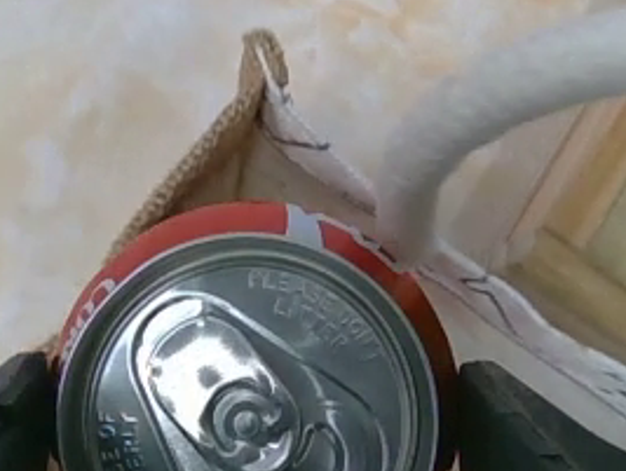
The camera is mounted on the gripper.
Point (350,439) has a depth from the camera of 13.0 cm.
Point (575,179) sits 29.6 cm from the camera.
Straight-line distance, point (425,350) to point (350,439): 1.7 cm.
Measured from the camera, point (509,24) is 35.6 cm away.
